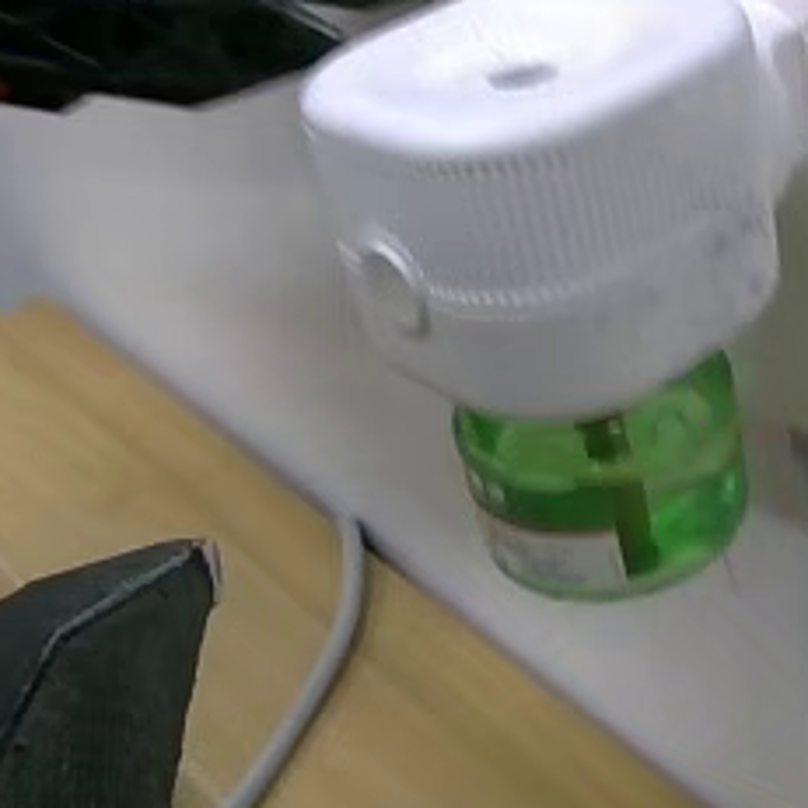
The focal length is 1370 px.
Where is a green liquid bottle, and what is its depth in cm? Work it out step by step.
Position in the image: (610, 505)
Opposite edges: (484, 517), (744, 460)
Size in pixels = sqrt((744 - 484)**2 + (517 - 460)**2) = 266 px
Actual size ~ 4.1 cm
Distance from the camera = focal length * actual size / size in pixels = 1370 * 4.1 / 266 = 21.1 cm
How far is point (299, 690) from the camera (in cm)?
44.2
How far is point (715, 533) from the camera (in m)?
0.213
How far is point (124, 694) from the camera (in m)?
0.084
